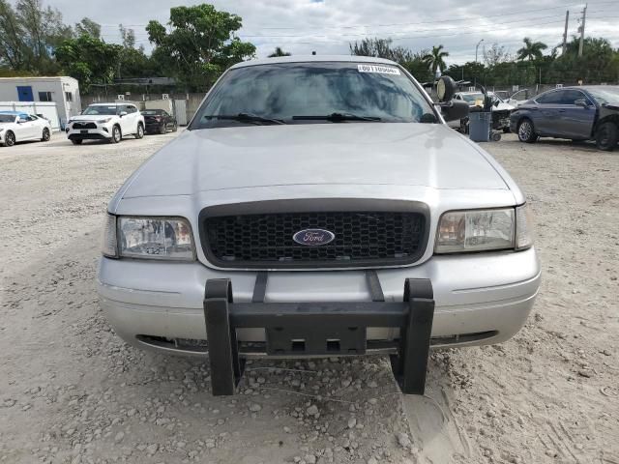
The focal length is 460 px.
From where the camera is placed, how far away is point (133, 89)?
55781 millimetres

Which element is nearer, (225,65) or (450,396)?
(450,396)

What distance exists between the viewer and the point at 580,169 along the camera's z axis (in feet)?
28.1

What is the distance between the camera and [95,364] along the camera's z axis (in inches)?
100

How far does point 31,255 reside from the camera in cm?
439

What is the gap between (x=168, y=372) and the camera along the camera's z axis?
96.8 inches

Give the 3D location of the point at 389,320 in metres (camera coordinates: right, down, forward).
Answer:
(0.28, 0.31, 1.63)

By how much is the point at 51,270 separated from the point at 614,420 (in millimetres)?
4079

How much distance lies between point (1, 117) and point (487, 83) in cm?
5696

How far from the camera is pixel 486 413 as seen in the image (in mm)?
2113

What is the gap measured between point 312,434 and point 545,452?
3.08 ft

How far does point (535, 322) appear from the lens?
2.91m

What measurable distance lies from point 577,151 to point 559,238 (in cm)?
804

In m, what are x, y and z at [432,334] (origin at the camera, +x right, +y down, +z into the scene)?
(0.48, 0.40, 1.81)

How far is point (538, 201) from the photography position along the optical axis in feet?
20.2

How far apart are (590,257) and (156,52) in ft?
193

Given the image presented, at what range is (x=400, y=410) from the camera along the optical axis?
2.13 m

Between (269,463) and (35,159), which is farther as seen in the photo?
(35,159)

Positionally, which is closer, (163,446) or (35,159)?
(163,446)

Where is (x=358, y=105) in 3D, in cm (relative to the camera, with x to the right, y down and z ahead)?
(33, -84, 310)

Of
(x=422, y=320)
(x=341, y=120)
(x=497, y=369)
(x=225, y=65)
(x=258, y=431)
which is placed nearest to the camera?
(x=422, y=320)

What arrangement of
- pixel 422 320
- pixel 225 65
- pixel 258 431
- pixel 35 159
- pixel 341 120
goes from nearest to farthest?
pixel 422 320
pixel 258 431
pixel 341 120
pixel 35 159
pixel 225 65

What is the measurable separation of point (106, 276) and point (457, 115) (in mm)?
2804
